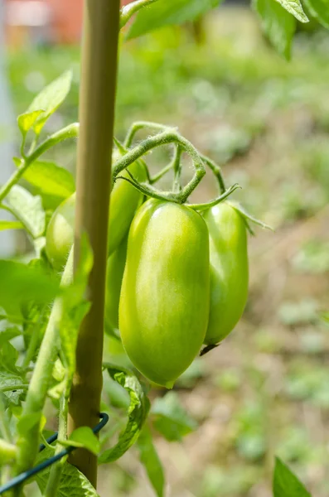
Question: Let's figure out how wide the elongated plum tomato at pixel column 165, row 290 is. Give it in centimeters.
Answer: 3.6cm.

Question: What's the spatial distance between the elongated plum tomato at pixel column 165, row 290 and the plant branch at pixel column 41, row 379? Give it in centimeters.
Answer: 6.7cm.

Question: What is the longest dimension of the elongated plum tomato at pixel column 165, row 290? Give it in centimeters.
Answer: 7.6cm.

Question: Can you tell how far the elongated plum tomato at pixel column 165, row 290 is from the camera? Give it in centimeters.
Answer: 40.3cm.

